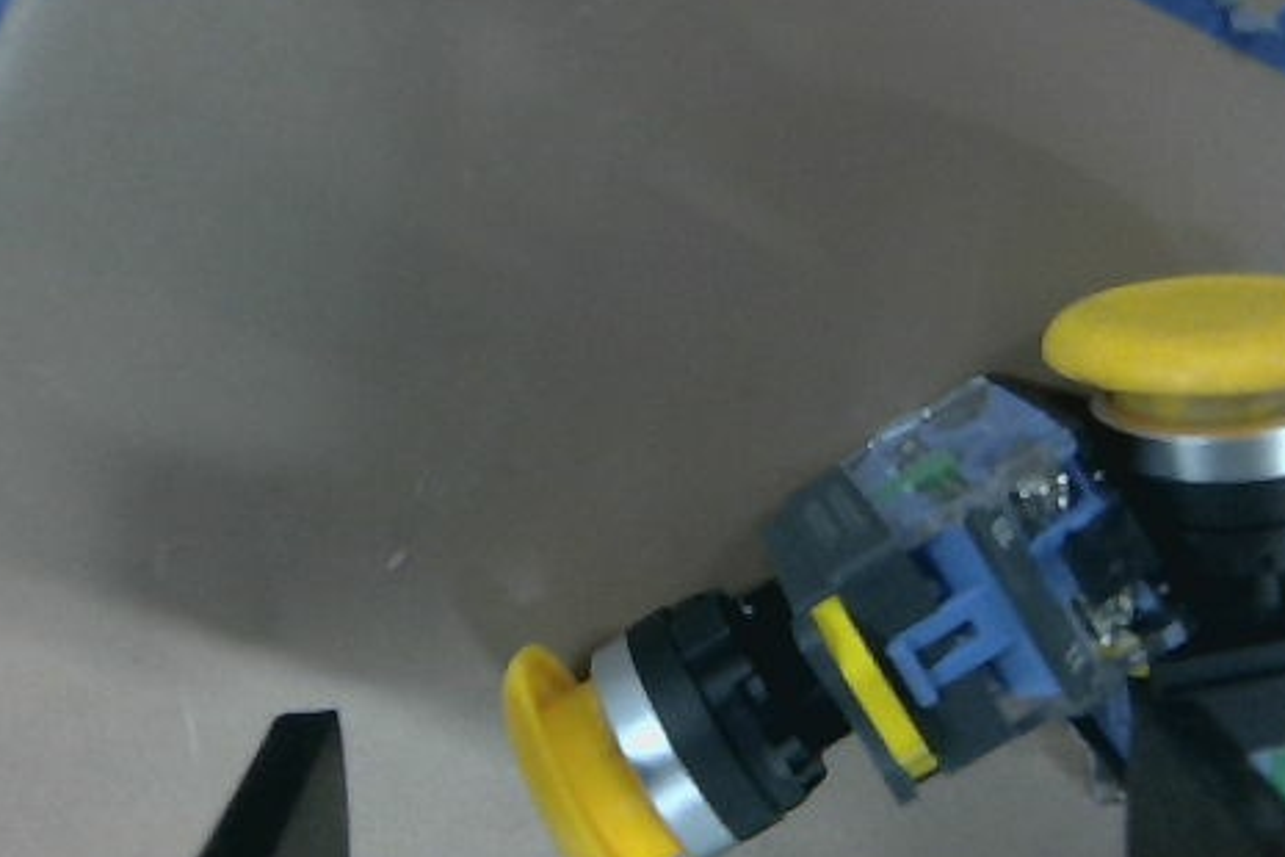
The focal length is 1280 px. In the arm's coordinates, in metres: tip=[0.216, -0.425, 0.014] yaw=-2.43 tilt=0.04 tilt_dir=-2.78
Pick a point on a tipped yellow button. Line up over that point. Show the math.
Tipped yellow button: pixel (838, 670)
Going straight down, the gripper lands at: (725, 734)
Error right in the image ≈ 0.012 m
Error up in the image ≈ 0.014 m
Image right, in the arm's axes = (cos(yaw), sin(yaw)) = (cos(-2.43), sin(-2.43)) = (-0.757, -0.653)
Image up, in the arm's axes = (-sin(yaw), cos(yaw)) = (0.653, -0.757)
Move = error right * image right + error up * image up = 0.012 * (-0.757, -0.653) + 0.014 * (0.653, -0.757) = (0.000, -0.018) m
New position = tip + move = (0.216, -0.425) + (0.000, -0.018) = (0.216, -0.443) m
Length of the move = sqrt(0.000^2 + (-0.018)^2) = 0.018 m
Already lined up (within 0.02 m)? 0.018 < 0.02, so yes
